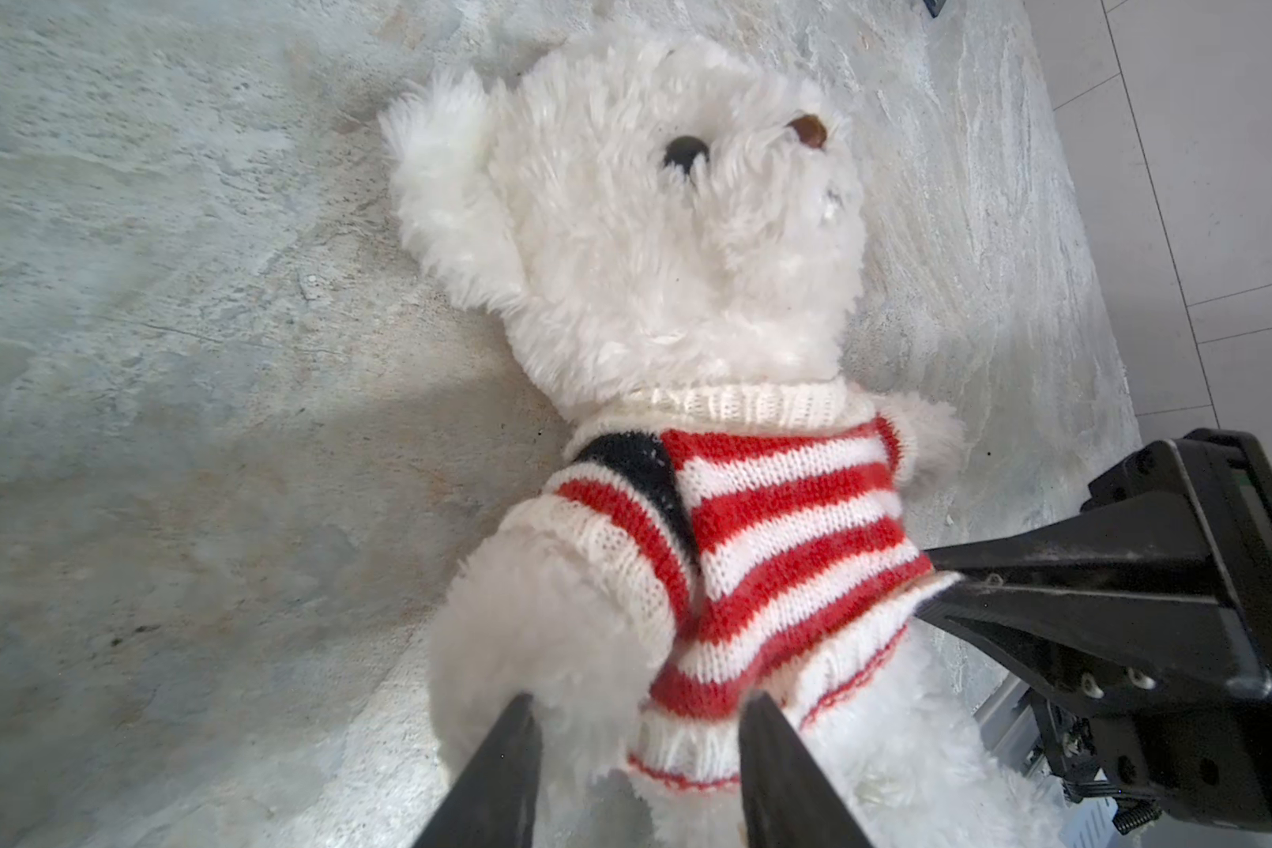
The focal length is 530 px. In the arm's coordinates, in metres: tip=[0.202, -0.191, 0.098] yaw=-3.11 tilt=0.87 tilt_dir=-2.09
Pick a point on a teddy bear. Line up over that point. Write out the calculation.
Teddy bear: pixel (625, 199)
Spot straight below the gripper: (620, 717)
Gap right in the picture ≈ 0.013 m
Gap up in the picture ≈ 0.119 m
Picture right, in the arm's axes = (cos(yaw), sin(yaw)) = (cos(-3.11), sin(-3.11)) = (-1.000, -0.032)
Picture up, in the arm's axes = (-sin(yaw), cos(yaw)) = (0.032, -1.000)
Move = gap right × picture right + gap up × picture up = 0.013 × (-1.000, -0.032) + 0.119 × (0.032, -1.000) = (-0.009, -0.119) m
Goal = tip + move = (0.202, -0.191) + (-0.009, -0.119) = (0.193, -0.310) m
Distance to move = √((-0.009)² + (-0.119)²) = 0.119 m
Lined up before the move (within 0.02 m)? 0.119 ≥ 0.02, so no
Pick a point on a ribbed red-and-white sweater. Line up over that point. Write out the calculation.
Ribbed red-and-white sweater: pixel (724, 502)
Spot straight below the gripper: (620, 717)
Gap right in the picture ≈ 0.028 m
Gap up in the picture ≈ 0.038 m
Picture right, in the arm's axes = (cos(yaw), sin(yaw)) = (cos(-3.11), sin(-3.11)) = (-1.000, -0.032)
Picture up, in the arm's axes = (-sin(yaw), cos(yaw)) = (0.032, -1.000)
Move = gap right × picture right + gap up × picture up = 0.028 × (-1.000, -0.032) + 0.038 × (0.032, -1.000) = (-0.027, -0.039) m
Goal = tip + move = (0.202, -0.191) + (-0.027, -0.039) = (0.175, -0.230) m
Distance to move = √((-0.027)² + (-0.039)²) = 0.047 m
Lined up before the move (within 0.02 m)? 0.047 ≥ 0.02, so no
